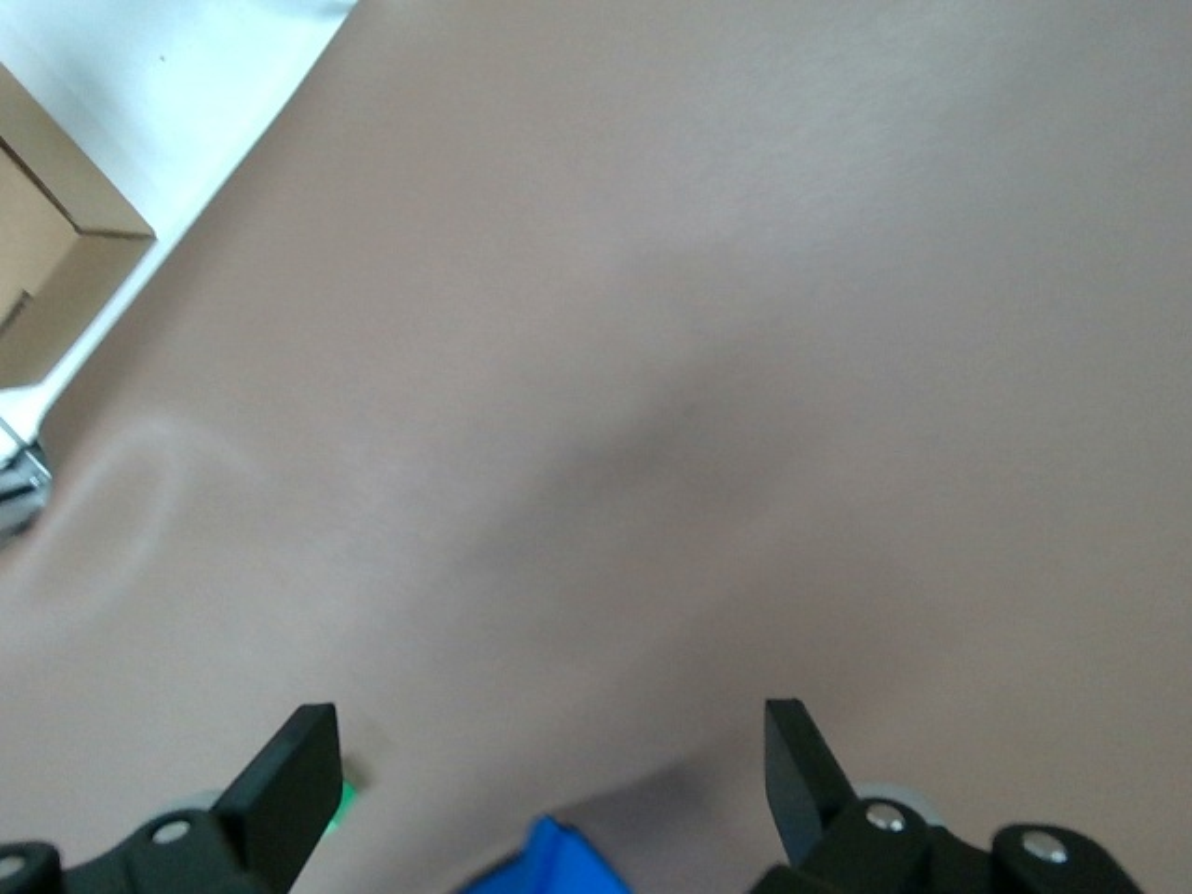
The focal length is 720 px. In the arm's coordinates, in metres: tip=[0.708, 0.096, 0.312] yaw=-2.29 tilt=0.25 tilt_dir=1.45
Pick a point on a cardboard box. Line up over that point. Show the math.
Cardboard box: at (71, 233)
Going straight down, the gripper lands at: (681, 419)
Gap right in the image ≈ -0.351 m
Gap up in the image ≈ 0.120 m
Image right, in the arm's axes = (cos(yaw), sin(yaw)) = (cos(-2.29), sin(-2.29)) = (-0.659, -0.752)
Image up, in the arm's axes = (-sin(yaw), cos(yaw)) = (0.752, -0.659)
Move = gap right × image right + gap up × image up = -0.351 × (-0.659, -0.752) + 0.120 × (0.752, -0.659) = (0.322, 0.185) m
Target = tip + move = (0.708, 0.096) + (0.322, 0.185) = (1.030, 0.281) m
Length of the move = √(0.322² + 0.185²) = 0.371 m
Already lined up (within 0.02 m)? 0.371 ≥ 0.02, so no
